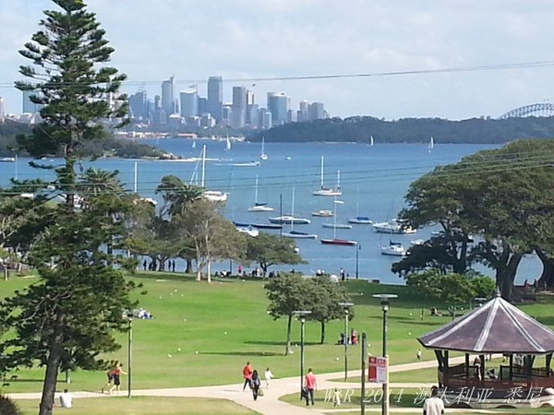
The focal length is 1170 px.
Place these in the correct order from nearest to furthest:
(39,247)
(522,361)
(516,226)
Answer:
(39,247) → (522,361) → (516,226)

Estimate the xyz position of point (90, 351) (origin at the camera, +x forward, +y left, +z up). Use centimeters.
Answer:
(3222, 515, -398)

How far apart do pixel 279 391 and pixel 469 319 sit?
6.46 m

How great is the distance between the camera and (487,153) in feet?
257

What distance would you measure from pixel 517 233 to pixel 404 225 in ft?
32.8

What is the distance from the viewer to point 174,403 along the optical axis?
33.0 m

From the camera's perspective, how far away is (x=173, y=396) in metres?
35.2

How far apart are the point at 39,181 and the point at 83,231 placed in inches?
87.0

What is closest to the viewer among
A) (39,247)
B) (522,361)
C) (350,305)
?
(39,247)

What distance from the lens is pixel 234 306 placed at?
63.4 meters

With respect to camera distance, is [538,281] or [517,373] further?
[538,281]

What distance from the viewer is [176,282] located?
73000mm

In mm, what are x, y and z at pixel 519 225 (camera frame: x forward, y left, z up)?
(68938, -14289, -1061)

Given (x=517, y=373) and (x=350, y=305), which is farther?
(x=350, y=305)

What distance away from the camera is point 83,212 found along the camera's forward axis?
31.5m

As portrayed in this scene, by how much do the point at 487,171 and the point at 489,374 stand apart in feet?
127

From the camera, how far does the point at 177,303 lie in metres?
63.1

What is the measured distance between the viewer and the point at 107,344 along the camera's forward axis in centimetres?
3152

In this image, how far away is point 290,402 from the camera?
34.7 metres

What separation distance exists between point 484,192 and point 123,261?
42813 millimetres

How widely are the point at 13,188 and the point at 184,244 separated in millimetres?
45158

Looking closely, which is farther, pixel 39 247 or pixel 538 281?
pixel 538 281

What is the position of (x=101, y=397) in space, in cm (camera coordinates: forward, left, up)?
(3488, 525, -569)
